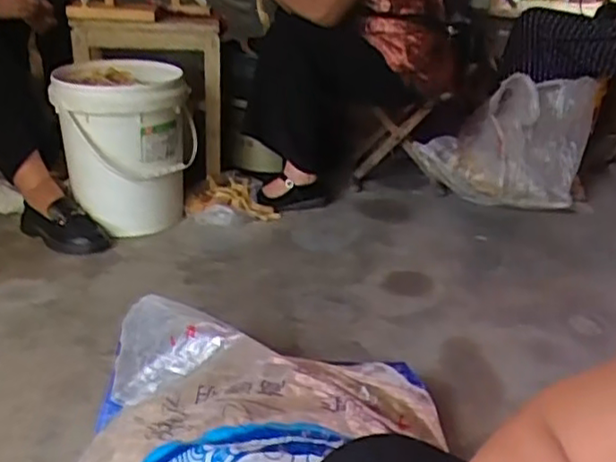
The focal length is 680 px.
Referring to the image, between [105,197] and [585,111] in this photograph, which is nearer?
[105,197]

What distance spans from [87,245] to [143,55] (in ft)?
1.56

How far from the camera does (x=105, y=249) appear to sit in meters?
1.51

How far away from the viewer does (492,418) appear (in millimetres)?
1095

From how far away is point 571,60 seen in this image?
200.6 centimetres

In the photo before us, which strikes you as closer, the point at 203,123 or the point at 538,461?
the point at 538,461

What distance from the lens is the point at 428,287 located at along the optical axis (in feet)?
4.65

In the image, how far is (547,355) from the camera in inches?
48.82

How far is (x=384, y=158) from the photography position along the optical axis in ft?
6.33

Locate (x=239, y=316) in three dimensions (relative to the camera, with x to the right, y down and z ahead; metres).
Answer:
(-0.133, 0.166, 1.319)

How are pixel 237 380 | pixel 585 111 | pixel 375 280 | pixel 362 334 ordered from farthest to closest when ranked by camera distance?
1. pixel 585 111
2. pixel 375 280
3. pixel 362 334
4. pixel 237 380

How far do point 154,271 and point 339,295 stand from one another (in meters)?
0.40

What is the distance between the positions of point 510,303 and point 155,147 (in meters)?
0.83

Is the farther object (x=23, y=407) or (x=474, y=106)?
(x=474, y=106)

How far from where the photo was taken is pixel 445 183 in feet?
6.31

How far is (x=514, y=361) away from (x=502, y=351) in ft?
0.10

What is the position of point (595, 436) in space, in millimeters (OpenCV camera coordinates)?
(127, 91, 298)

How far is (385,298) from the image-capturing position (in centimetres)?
136.9

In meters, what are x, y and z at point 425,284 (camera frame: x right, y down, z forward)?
(0.250, 0.113, 1.435)

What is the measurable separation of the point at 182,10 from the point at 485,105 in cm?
87.2

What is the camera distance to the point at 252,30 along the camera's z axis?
5.636 feet

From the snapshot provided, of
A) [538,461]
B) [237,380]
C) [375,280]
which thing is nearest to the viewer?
[538,461]

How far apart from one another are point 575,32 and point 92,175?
135.3cm
